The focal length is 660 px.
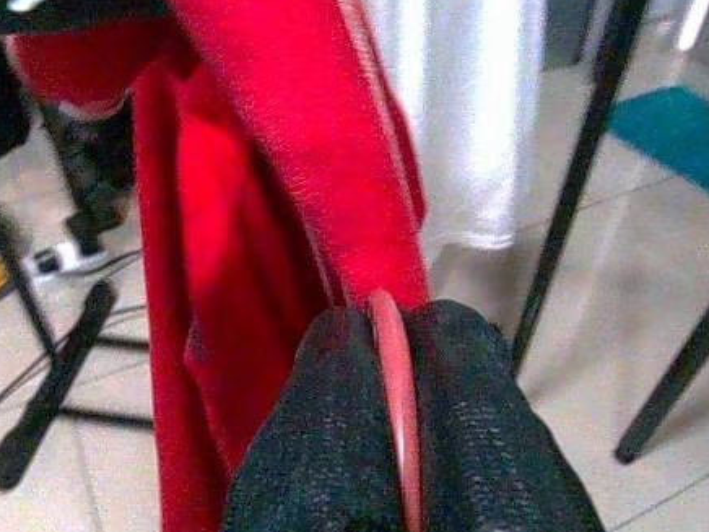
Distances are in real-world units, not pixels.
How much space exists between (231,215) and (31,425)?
2.993 ft

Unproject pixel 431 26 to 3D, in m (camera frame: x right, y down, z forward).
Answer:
(0.065, -0.202, 0.552)

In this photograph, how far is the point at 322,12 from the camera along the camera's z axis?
100mm

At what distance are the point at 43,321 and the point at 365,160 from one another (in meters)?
0.928

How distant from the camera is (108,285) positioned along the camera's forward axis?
1.086 metres

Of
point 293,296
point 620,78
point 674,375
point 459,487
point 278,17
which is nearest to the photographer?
point 459,487

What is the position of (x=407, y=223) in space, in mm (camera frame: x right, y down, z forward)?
(8, -7, 106)

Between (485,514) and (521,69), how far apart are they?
608 millimetres

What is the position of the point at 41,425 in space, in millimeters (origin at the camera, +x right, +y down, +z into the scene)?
(-449, 228, 917)

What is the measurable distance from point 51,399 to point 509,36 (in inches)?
31.00

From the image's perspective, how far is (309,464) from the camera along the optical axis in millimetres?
62

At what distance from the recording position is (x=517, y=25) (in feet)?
1.916

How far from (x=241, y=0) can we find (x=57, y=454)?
0.949m

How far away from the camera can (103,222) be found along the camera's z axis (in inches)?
46.00

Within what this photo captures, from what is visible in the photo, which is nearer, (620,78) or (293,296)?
(293,296)

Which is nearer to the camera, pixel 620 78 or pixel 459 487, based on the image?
pixel 459 487

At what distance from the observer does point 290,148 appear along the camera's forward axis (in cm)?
10.1

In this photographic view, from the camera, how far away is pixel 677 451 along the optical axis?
911mm

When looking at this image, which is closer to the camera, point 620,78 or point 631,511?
point 620,78

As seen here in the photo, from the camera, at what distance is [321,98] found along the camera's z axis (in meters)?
0.100

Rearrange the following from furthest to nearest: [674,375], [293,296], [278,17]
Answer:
1. [674,375]
2. [293,296]
3. [278,17]

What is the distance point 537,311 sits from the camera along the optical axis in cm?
76.1

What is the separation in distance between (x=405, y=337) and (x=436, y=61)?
531mm
